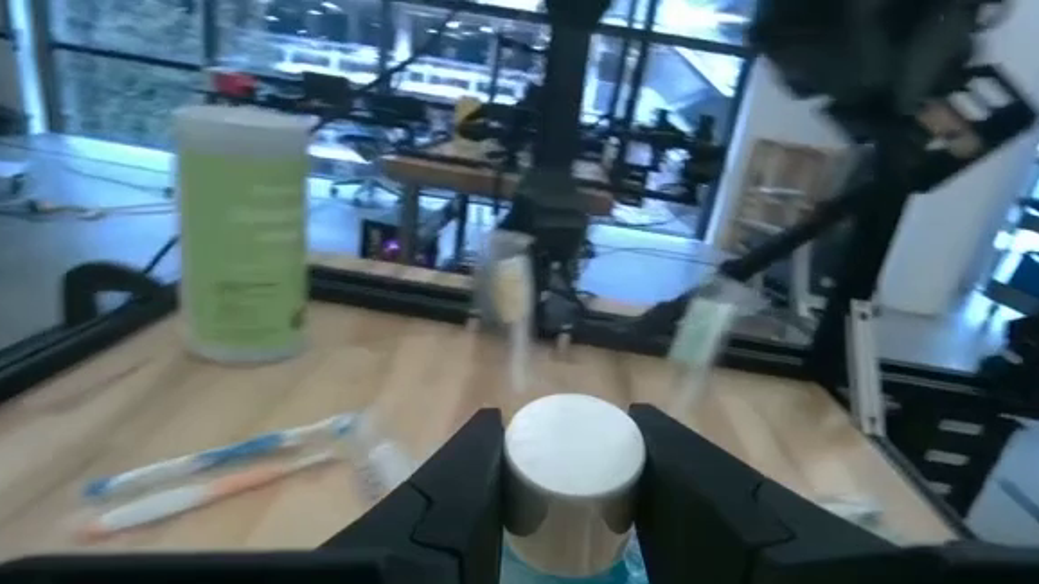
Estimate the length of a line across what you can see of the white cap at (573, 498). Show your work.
Real span ~ 2.8 cm
Opposite edges: (572, 576), (576, 396)
Span in pixels = sqrt((576 - 572)**2 + (576 - 396)**2) = 180 px
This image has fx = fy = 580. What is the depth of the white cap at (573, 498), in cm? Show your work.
Depth = focal length * real span / span in pixels = 580 * 2.8 / 180 = 9.0 cm
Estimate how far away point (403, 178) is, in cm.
192.5
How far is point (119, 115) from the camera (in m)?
4.457
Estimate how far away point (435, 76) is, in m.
4.142
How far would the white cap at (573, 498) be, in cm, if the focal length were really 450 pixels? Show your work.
Depth = focal length * real span / span in pixels = 450 * 2.8 / 180 = 7.0 cm
